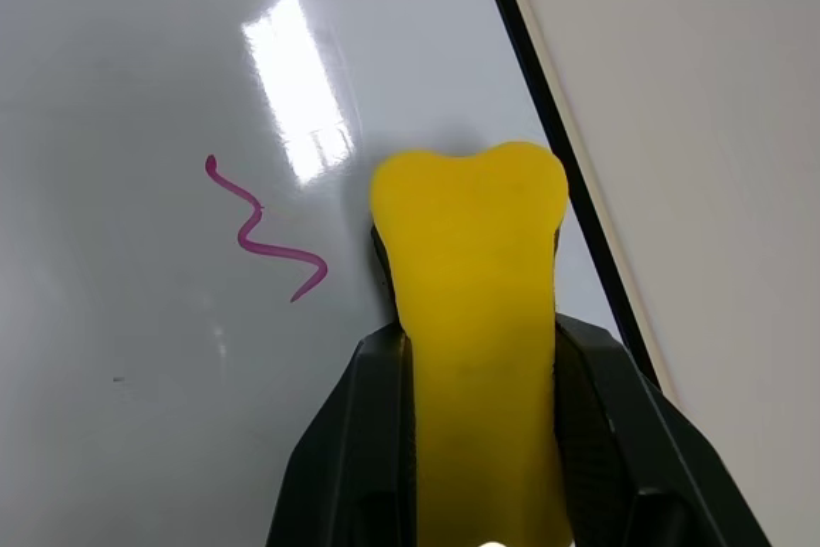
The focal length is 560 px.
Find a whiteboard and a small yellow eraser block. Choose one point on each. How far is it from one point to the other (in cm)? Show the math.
Whiteboard: at (155, 373), depth ≈ 10.8 cm
Small yellow eraser block: at (466, 224), depth ≈ 9.2 cm
Offset across the image ≈ 6.5 cm
Depth offset = 10.8 - 9.2 = 1.6 cm
Straight-line distance = sqrt(offset across the image^2 + depth offset^2) = sqrt(6.5^2 + 1.6^2) = 6.7 cm
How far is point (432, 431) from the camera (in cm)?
8.7
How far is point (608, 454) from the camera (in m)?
0.07
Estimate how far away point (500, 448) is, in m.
0.09
